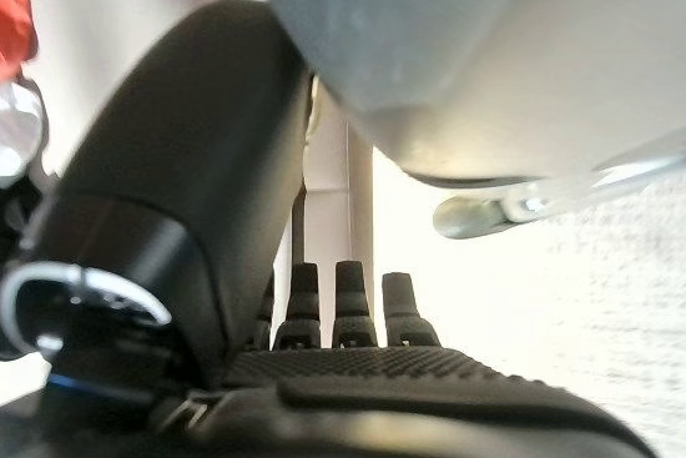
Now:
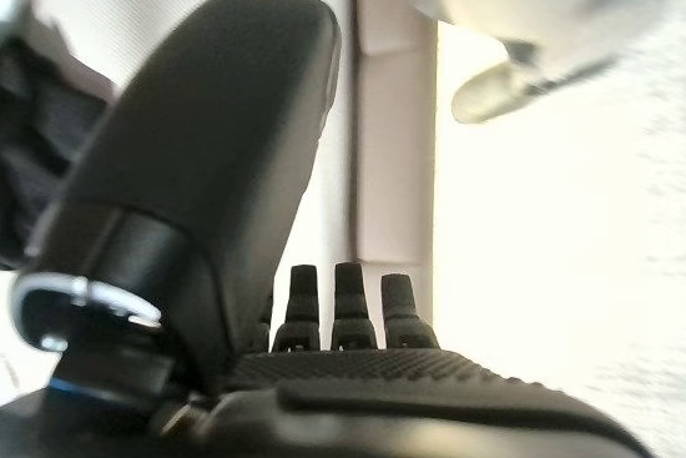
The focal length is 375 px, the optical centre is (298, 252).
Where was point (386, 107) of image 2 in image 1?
[327, 223]
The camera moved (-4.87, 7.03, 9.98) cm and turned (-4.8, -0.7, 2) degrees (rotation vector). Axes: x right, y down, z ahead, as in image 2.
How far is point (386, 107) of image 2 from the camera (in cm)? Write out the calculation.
In image 1: (327, 223)
Lens distortion: small
Without the rotation = (327, 223) rotated by (4.8, 0.7, -2) degrees = (330, 190)
Shift in y = 190 - 107 = 83 px
Pixels from centre = 190 - 252 = -62 px
Depth = (focal length * move down - pixels from centre * move ahead) / shift = (375 * 7.03 - (-62) * 9.98) / 83 = (2636.25 - (-618.76)) / 83 = 3255.01 / 83 = 39.2 cm
